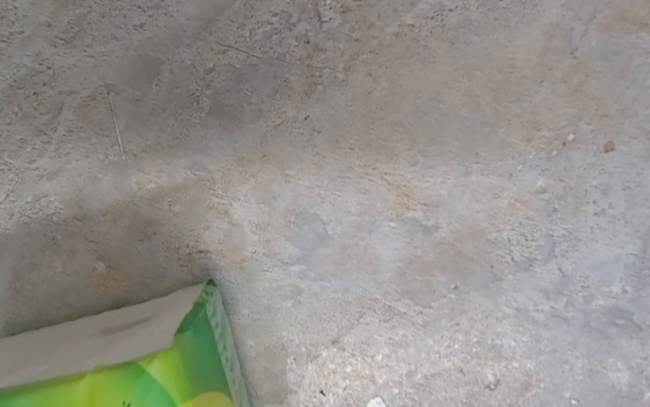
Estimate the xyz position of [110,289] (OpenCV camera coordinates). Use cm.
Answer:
(-8.2, 3.0, 21.2)

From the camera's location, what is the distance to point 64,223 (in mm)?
208

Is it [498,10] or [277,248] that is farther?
[277,248]

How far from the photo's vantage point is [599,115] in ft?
0.620

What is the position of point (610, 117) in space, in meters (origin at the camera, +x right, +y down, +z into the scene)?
(0.090, -0.027, 0.189)

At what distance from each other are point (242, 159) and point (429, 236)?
6.9cm

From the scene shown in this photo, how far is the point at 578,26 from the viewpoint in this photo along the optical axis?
18.4 centimetres

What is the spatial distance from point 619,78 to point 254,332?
147 mm

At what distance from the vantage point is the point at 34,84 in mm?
198

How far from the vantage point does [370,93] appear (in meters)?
0.192

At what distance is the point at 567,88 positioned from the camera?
0.188 m

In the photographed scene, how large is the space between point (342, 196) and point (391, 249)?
2.4 centimetres

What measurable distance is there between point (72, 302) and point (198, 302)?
6.3 cm

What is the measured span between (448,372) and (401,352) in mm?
17

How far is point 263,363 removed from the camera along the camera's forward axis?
214mm

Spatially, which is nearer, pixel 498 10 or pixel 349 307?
pixel 498 10

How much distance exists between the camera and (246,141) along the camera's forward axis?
7.79 inches

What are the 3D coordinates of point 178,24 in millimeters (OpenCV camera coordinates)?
(-53, -59, 191)

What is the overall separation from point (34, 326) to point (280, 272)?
100mm

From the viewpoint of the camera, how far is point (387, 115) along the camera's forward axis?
193 mm
